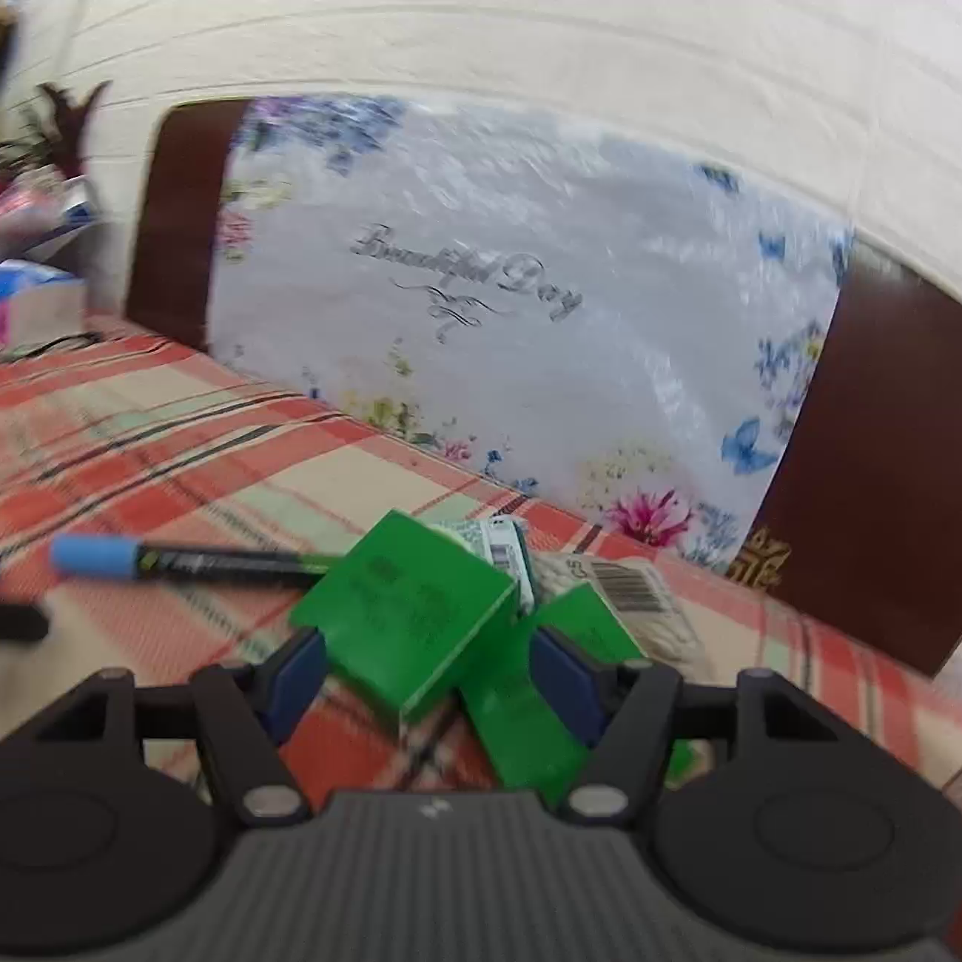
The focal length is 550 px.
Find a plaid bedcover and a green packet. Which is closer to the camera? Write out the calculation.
Plaid bedcover: pixel (131, 432), depth ≈ 30.1 cm
Green packet: pixel (402, 609), depth ≈ 18.5 cm
Depths: 18.5 < 30.1
Closer: green packet
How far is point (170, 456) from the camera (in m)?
0.290
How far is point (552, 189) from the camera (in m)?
0.298
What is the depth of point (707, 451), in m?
0.311
